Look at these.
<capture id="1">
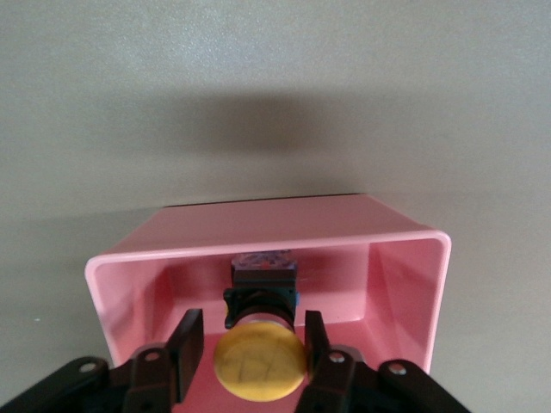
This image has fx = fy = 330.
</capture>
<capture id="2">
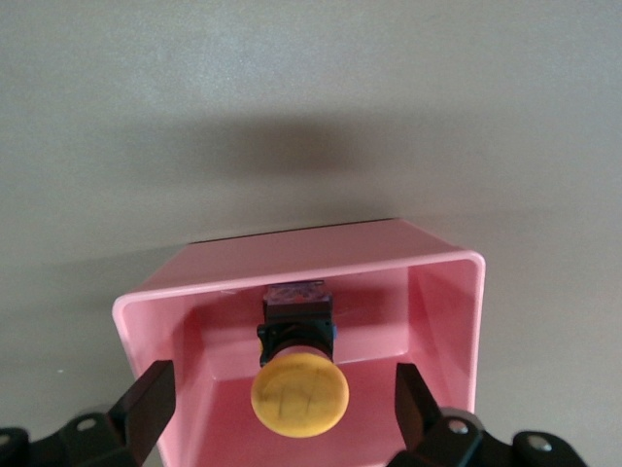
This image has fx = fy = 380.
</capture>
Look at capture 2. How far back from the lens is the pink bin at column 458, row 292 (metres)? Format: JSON {"result_m": 0.166}
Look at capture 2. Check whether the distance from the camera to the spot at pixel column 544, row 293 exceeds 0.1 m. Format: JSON {"result": true}
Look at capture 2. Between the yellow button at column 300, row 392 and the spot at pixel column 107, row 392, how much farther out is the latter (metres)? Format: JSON {"result_m": 0.087}
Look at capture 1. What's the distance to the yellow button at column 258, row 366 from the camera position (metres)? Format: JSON {"result_m": 0.132}
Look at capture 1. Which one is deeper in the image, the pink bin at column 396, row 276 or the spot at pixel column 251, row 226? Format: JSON {"result": "pink bin at column 396, row 276"}
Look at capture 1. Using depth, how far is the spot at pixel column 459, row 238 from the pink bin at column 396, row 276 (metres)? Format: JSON {"result_m": 0.068}
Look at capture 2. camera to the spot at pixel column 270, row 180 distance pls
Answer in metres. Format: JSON {"result_m": 0.199}
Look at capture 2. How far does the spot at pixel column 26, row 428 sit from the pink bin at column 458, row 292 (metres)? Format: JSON {"result_m": 0.272}
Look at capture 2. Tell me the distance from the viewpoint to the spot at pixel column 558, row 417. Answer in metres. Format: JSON {"result_m": 0.279}
